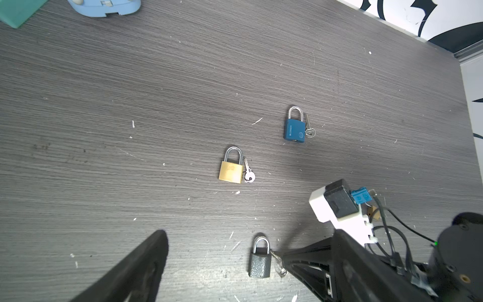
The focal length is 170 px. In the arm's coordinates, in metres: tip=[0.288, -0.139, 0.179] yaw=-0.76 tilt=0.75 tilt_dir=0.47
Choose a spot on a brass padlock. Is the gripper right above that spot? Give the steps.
Brass padlock: pixel (232, 170)
Where the gripper would land: (212, 208)
Error right in the picture: about 0.027 m
Error up in the picture: about 0.052 m
Picture right, in the arm's axes = (cos(yaw), sin(yaw)) = (cos(-0.76), sin(-0.76)) = (0.725, -0.689)
Picture up, in the arm's axes = (-sin(yaw), cos(yaw)) = (0.689, 0.725)
Move = error right * picture right + error up * picture up = 0.027 * (0.725, -0.689) + 0.052 * (0.689, 0.725) = (0.055, 0.019) m
Target = tip + move = (0.288, -0.139) + (0.055, 0.019) = (0.343, -0.120) m
Distance to move = sqrt(0.055^2 + 0.019^2) = 0.058 m
Lined up (within 0.02 m)? 0.058 >= 0.02, so no
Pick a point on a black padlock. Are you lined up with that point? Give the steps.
Black padlock: pixel (260, 261)
Where the gripper would land: (212, 208)
Error right in the picture: about 0.072 m
Error up in the picture: about -0.072 m
Picture right, in the arm's axes = (cos(yaw), sin(yaw)) = (cos(-0.76), sin(-0.76)) = (0.725, -0.689)
Picture up, in the arm's axes = (-sin(yaw), cos(yaw)) = (0.689, 0.725)
Move = error right * picture right + error up * picture up = 0.072 * (0.725, -0.689) + (-0.072) * (0.689, 0.725) = (0.003, -0.102) m
Target = tip + move = (0.288, -0.139) + (0.003, -0.102) = (0.291, -0.241) m
Distance to move = sqrt(0.003^2 + (-0.102)^2) = 0.102 m
Lined up (within 0.02 m)? 0.102 >= 0.02, so no
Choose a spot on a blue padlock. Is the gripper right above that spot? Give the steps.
Blue padlock: pixel (294, 125)
Where the gripper would land: (212, 208)
Error right in the picture: about 0.137 m
Error up in the picture: about 0.129 m
Picture right, in the arm's axes = (cos(yaw), sin(yaw)) = (cos(-0.76), sin(-0.76)) = (0.725, -0.689)
Picture up, in the arm's axes = (-sin(yaw), cos(yaw)) = (0.689, 0.725)
Move = error right * picture right + error up * picture up = 0.137 * (0.725, -0.689) + 0.129 * (0.689, 0.725) = (0.188, -0.001) m
Target = tip + move = (0.288, -0.139) + (0.188, -0.001) = (0.476, -0.140) m
Distance to move = sqrt(0.188^2 + (-0.001)^2) = 0.188 m
Lined up (within 0.02 m)? 0.188 >= 0.02, so no
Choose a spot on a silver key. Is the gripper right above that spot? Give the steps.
Silver key: pixel (249, 176)
Where the gripper would land: (212, 208)
Error right in the picture: about 0.056 m
Error up in the picture: about 0.044 m
Picture right, in the arm's axes = (cos(yaw), sin(yaw)) = (cos(-0.76), sin(-0.76)) = (0.725, -0.689)
Picture up, in the arm's axes = (-sin(yaw), cos(yaw)) = (0.689, 0.725)
Move = error right * picture right + error up * picture up = 0.056 * (0.725, -0.689) + 0.044 * (0.689, 0.725) = (0.071, -0.007) m
Target = tip + move = (0.288, -0.139) + (0.071, -0.007) = (0.359, -0.146) m
Distance to move = sqrt(0.071^2 + (-0.007)^2) = 0.071 m
Lined up (within 0.02 m)? 0.071 >= 0.02, so no
